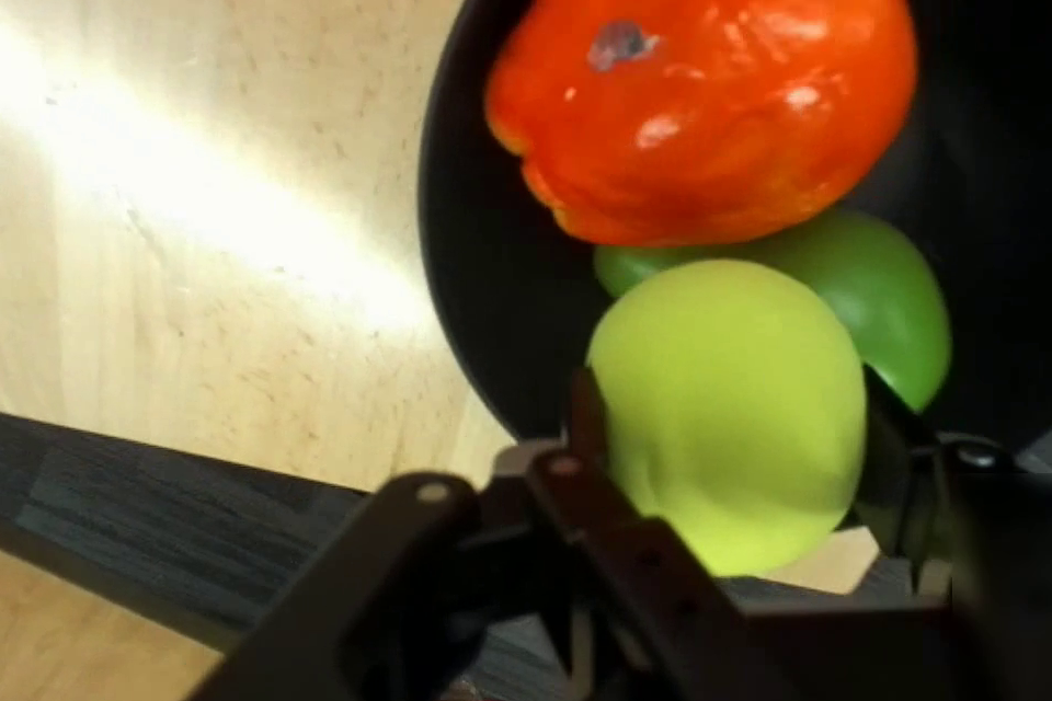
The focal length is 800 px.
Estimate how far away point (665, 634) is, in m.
0.080
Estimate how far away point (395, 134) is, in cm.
22.4
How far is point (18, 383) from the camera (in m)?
0.263
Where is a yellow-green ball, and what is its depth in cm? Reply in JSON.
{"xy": [721, 353], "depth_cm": 14.7}
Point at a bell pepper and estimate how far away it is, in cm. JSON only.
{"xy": [697, 115], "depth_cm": 15.2}
